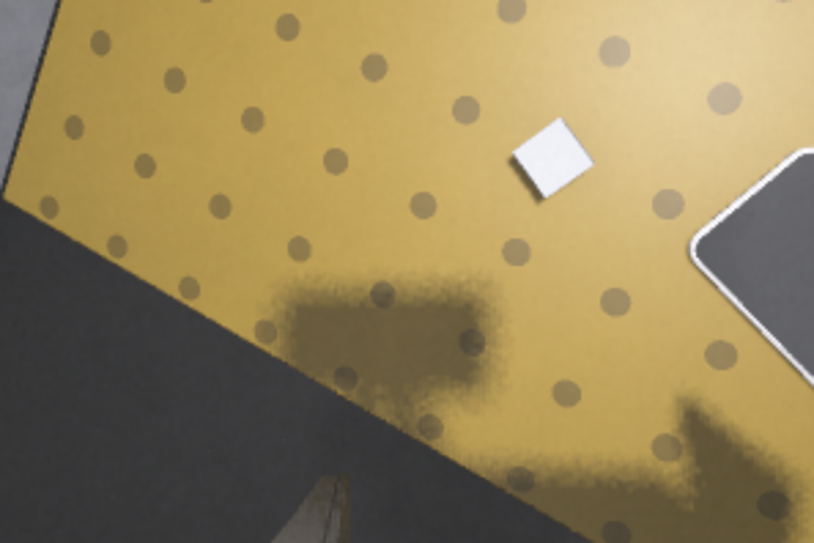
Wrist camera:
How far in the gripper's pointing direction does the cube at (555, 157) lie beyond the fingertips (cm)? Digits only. 21
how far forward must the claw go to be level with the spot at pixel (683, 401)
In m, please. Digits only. 0.20
